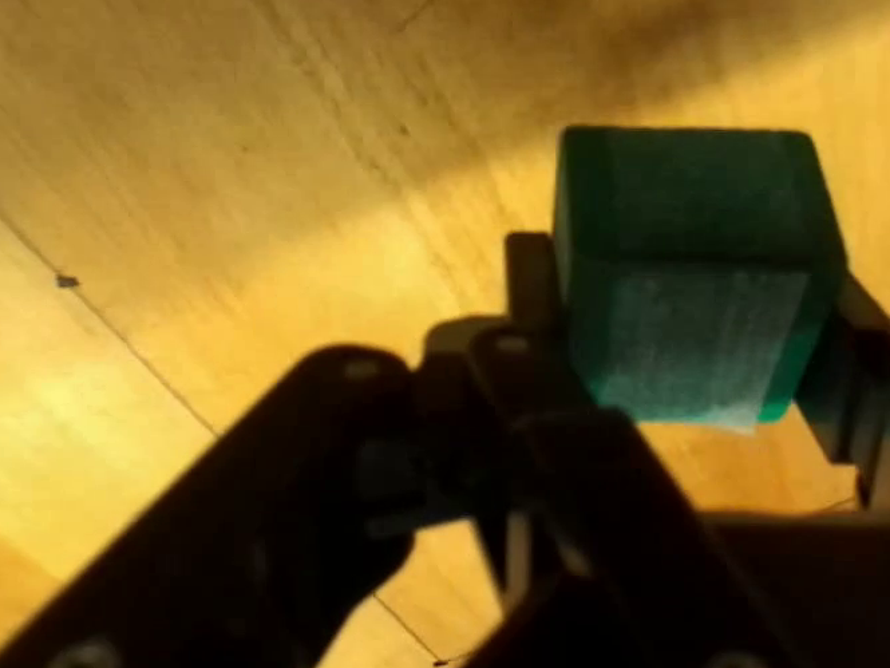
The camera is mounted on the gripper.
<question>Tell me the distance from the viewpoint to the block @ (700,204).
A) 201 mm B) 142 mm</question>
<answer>B) 142 mm</answer>
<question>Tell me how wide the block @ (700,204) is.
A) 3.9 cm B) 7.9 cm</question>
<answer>A) 3.9 cm</answer>
